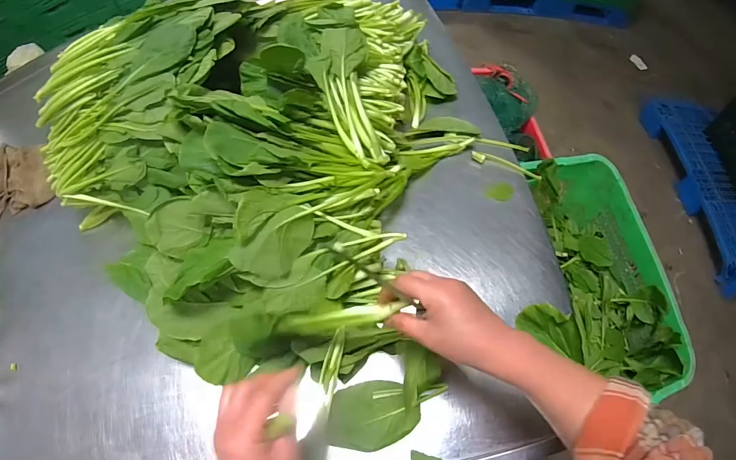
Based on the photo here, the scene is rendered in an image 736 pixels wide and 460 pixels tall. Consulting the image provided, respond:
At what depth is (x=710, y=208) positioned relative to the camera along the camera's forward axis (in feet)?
4.766

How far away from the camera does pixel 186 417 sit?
479 mm

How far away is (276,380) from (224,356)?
0.214 meters

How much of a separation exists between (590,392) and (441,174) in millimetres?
411

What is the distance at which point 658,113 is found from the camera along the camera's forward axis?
1709 mm

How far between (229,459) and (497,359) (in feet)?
0.773

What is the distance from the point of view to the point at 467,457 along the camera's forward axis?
0.456 metres

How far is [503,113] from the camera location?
4.357ft

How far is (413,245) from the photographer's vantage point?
0.591 meters

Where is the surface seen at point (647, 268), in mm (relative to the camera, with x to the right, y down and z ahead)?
(674, 60, 855)

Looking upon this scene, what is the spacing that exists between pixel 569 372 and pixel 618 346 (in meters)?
0.797

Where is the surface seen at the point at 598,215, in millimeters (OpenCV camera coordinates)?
(624, -64, 1027)

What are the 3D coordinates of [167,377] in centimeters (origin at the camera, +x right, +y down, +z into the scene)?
(-27.3, 19.6, 50.5)

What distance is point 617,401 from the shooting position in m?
0.297

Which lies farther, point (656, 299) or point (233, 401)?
point (656, 299)

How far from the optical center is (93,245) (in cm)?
60.4

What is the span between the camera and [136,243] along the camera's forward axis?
1.982ft

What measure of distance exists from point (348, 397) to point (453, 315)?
0.690 ft

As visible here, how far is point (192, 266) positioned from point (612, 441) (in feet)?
1.685
